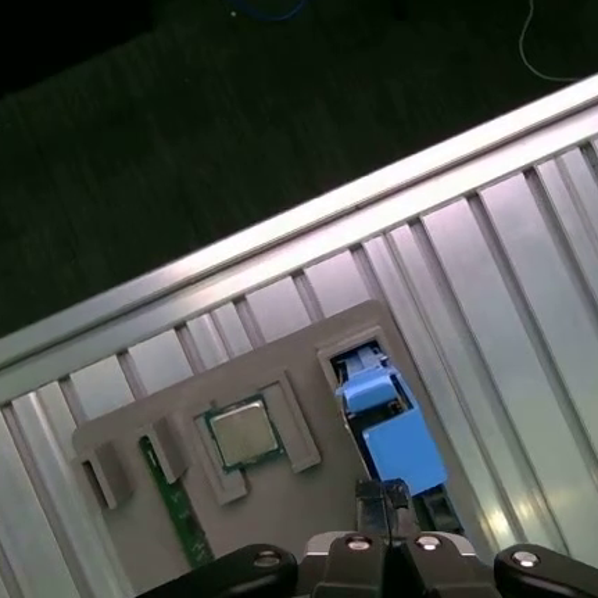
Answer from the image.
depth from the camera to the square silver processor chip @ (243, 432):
316 mm
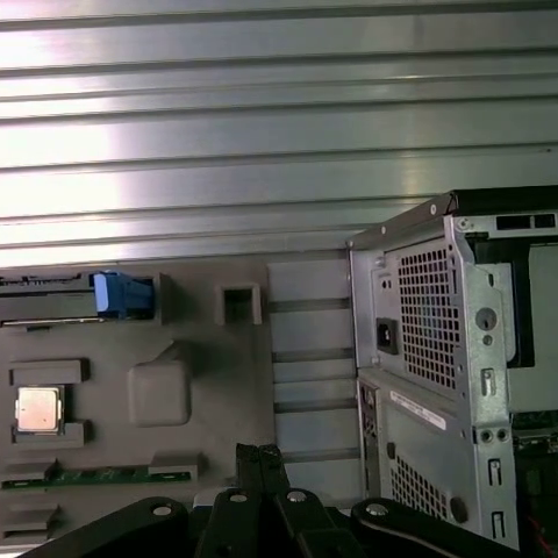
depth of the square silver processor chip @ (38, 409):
339 mm
